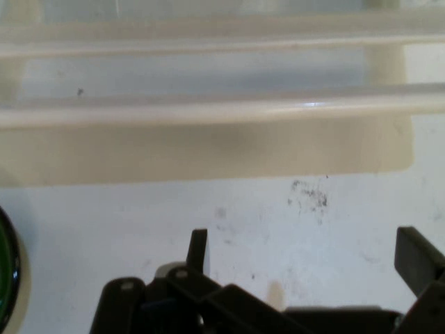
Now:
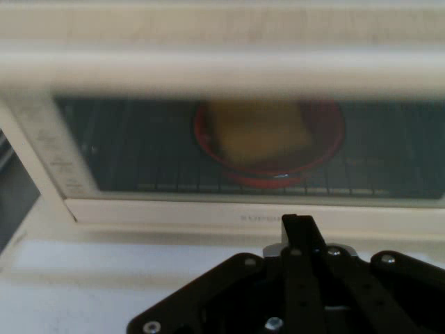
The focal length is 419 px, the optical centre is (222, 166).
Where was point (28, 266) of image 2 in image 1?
out of view
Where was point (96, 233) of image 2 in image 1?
out of view
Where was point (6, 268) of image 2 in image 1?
out of view
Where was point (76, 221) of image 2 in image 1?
out of view
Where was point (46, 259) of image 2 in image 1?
out of view
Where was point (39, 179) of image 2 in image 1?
out of view
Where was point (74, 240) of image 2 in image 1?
out of view
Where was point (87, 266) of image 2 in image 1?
out of view
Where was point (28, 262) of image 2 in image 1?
out of view
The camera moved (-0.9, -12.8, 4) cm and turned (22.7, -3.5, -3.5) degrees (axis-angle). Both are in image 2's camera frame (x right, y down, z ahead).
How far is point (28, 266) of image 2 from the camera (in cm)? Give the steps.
Match in image 1: out of view, so can't triangulate
Depth: about 45.4 cm
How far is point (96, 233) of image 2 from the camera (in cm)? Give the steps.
Match in image 1: out of view, so can't triangulate
Depth: about 47.5 cm
